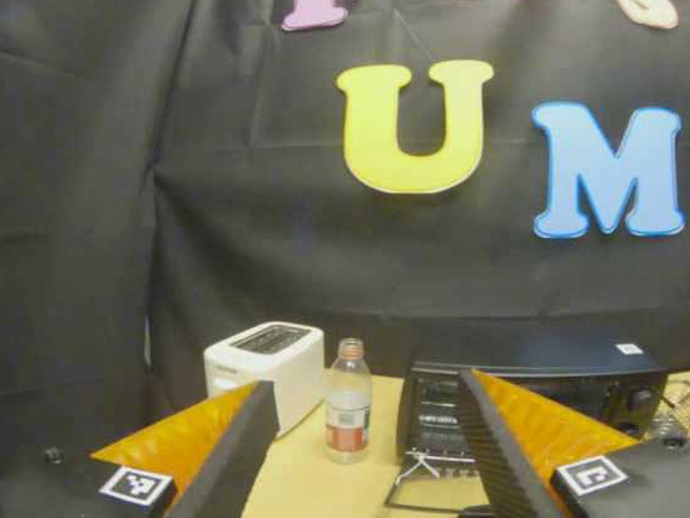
Between point (x=148, y=398) and point (x=84, y=377), the lens is nearest to point (x=84, y=377).
Point (x=617, y=187) lies at roughly 670 millimetres from the camera.
Between point (x=222, y=336) and point (x=586, y=24), the distance is 1252 millimetres.
In this photo, of point (x=400, y=31) and point (x=269, y=362), the more distant one is point (x=400, y=31).
The camera is separated from point (x=222, y=336) by 979 millimetres.
